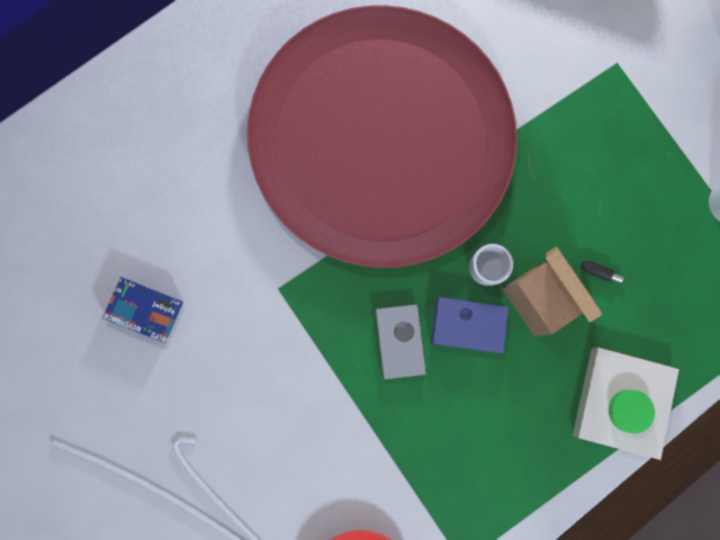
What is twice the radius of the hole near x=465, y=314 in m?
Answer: 0.011 metres
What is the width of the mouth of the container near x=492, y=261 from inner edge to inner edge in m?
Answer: 0.030 metres
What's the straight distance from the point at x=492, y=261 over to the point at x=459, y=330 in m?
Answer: 0.071 metres
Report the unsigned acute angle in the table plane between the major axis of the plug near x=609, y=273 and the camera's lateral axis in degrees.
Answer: 21°
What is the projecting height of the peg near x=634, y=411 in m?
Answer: 0.011 metres
